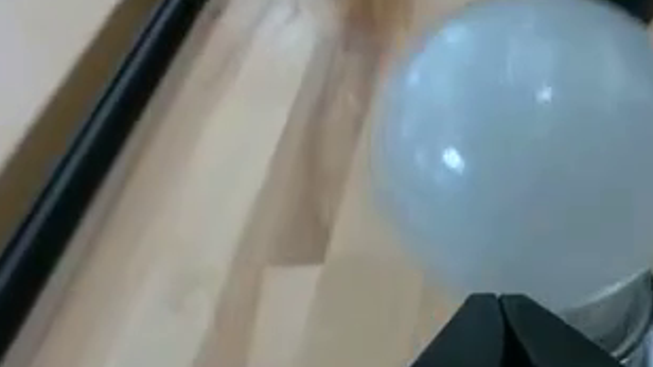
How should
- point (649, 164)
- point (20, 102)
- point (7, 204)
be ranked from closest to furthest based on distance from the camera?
point (649, 164)
point (7, 204)
point (20, 102)

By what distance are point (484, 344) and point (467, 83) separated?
4.8 cm

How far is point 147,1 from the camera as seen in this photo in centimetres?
53.8

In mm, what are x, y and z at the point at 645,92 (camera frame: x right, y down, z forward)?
(53, -15, 108)

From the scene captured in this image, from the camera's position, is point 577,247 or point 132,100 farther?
point 132,100

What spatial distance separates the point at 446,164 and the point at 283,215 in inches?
8.48

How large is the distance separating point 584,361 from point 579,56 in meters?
0.06

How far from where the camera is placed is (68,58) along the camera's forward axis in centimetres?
49.7

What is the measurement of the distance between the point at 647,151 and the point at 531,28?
0.03 meters

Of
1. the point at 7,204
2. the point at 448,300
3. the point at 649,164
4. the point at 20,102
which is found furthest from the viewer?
the point at 20,102

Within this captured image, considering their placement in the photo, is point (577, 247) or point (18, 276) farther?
point (18, 276)

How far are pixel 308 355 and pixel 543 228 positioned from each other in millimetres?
174

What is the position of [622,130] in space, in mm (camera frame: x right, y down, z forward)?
(48, -9, 105)

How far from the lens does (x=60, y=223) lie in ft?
1.21

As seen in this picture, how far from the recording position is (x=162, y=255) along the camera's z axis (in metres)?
0.34

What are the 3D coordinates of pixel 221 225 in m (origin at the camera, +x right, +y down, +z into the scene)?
(-0.048, 0.020, 0.335)

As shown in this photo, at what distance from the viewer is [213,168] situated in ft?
1.20

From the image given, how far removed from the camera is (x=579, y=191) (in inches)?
4.13

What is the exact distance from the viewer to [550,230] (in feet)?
0.35

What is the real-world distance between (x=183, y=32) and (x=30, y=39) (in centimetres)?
14.2

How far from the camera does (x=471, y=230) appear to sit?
0.11 m

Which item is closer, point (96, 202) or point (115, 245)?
point (115, 245)

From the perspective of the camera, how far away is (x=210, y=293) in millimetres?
308
